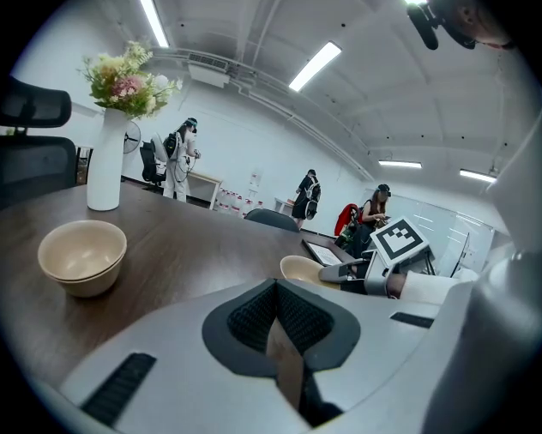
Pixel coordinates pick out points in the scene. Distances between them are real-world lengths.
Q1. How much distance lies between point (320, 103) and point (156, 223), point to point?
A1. About 413 centimeters

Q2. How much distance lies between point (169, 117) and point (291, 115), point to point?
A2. About 281 centimeters

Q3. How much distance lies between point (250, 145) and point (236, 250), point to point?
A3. About 312 centimeters

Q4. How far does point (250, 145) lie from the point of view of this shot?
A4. About 283 centimeters

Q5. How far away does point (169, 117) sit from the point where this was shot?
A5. About 205 centimeters

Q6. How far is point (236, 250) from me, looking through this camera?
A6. About 30 centimeters

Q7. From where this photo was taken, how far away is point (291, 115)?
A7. About 249 centimeters

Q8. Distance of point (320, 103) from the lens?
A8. About 262 centimeters

